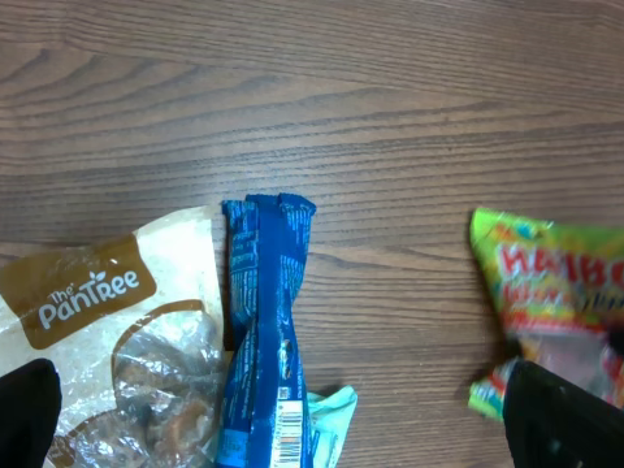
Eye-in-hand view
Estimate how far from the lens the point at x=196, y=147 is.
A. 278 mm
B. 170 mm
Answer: A. 278 mm
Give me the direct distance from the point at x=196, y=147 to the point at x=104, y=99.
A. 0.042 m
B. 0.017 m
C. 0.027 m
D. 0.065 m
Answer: D. 0.065 m
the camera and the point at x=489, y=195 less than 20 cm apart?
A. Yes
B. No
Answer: B. No
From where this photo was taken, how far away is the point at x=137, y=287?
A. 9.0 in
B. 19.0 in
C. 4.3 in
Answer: A. 9.0 in
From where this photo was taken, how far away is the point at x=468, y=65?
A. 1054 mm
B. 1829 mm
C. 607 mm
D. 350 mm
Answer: D. 350 mm
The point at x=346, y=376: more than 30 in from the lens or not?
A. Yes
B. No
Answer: B. No
